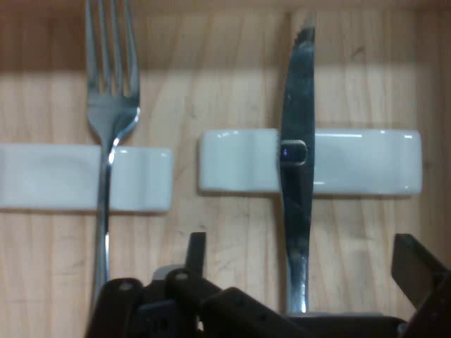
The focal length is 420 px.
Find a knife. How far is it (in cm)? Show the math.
Pixel: (297, 156)
Endpoints: (279, 164), (313, 165)
Size in pixels = √((313 − 279)² + (165 − 164)²) = 34 px
Physical size ≈ 1.8 cm
Depth = focal length × physical size ÷ size in pixels = 420 × 1.8 ÷ 34 = 22.2 cm
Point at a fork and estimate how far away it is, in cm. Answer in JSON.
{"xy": [113, 110], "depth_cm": 23.3}
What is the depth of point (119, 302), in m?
0.113
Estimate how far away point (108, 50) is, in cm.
23.6
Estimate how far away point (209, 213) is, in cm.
23.4
